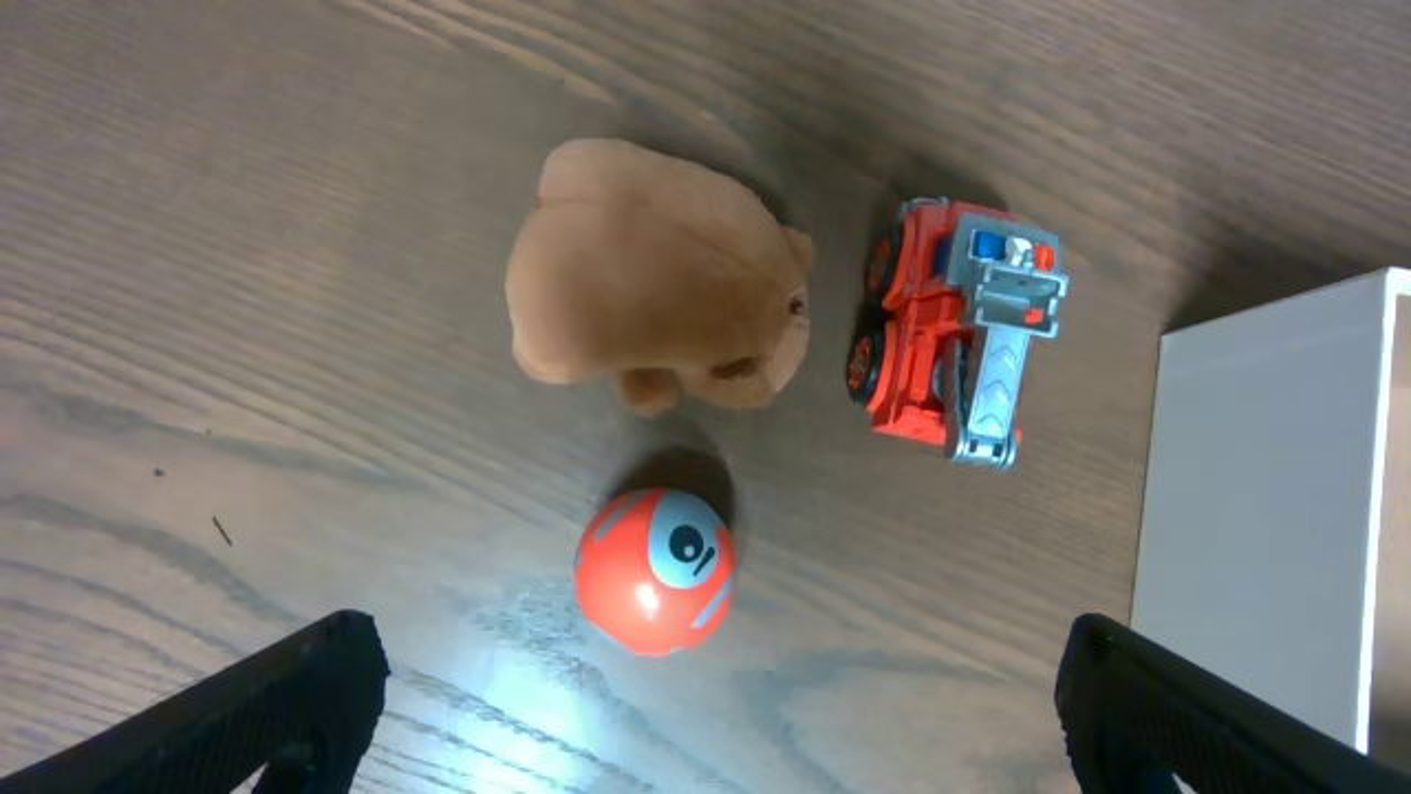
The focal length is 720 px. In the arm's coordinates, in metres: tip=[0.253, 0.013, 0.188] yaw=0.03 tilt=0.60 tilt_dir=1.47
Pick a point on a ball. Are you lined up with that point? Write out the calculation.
Ball: pixel (655, 572)
Spot straight below the gripper: (668, 559)
Error right in the picture ≈ -0.005 m
Error up in the picture ≈ -0.004 m
Picture right, in the arm's axes = (cos(yaw), sin(yaw)) = (cos(0.03), sin(0.03)) = (1.000, 0.030)
Picture up, in the arm's axes = (-sin(yaw), cos(yaw)) = (-0.030, 1.000)
Move = error right · picture right + error up · picture up = -0.005 · (1.000, 0.030) + (-0.004) · (-0.030, 1.000) = (-0.005, -0.004) m
Target = tip + move = (0.253, 0.013) + (-0.005, -0.004) = (0.248, 0.009) m
Length of the move = √((-0.005)² + (-0.004)²) = 0.006 m
Lined up (within 0.02 m)? 0.006 < 0.02, so yes
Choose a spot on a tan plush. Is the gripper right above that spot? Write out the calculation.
Tan plush: pixel (651, 274)
Spot straight below the gripper: (668, 559)
Error right in the picture ≈ -0.008 m
Error up in the picture ≈ 0.087 m
Picture right, in the arm's axes = (cos(yaw), sin(yaw)) = (cos(0.03), sin(0.03)) = (1.000, 0.030)
Picture up, in the arm's axes = (-sin(yaw), cos(yaw)) = (-0.030, 1.000)
Move = error right · picture right + error up · picture up = -0.008 · (1.000, 0.030) + 0.087 · (-0.030, 1.000) = (-0.011, 0.087) m
Target = tip + move = (0.253, 0.013) + (-0.011, 0.087) = (0.242, 0.100) m
Length of the move = √((-0.011)² + 0.087²) = 0.088 m
Lined up (within 0.02 m)? 0.088 ≥ 0.02, so no
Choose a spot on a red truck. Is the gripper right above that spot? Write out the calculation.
Red truck: pixel (960, 331)
Spot straight below the gripper: (668, 559)
Error right in the picture ≈ 0.097 m
Error up in the picture ≈ 0.077 m
Picture right, in the arm's axes = (cos(yaw), sin(yaw)) = (cos(0.03), sin(0.03)) = (1.000, 0.030)
Picture up, in the arm's axes = (-sin(yaw), cos(yaw)) = (-0.030, 1.000)
Move = error right · picture right + error up · picture up = 0.097 · (1.000, 0.030) + 0.077 · (-0.030, 1.000) = (0.095, 0.080) m
Target = tip + move = (0.253, 0.013) + (0.095, 0.080) = (0.348, 0.093) m
Length of the move = √(0.095² + 0.080²) = 0.124 m
Lined up (within 0.02 m)? 0.124 ≥ 0.02, so no
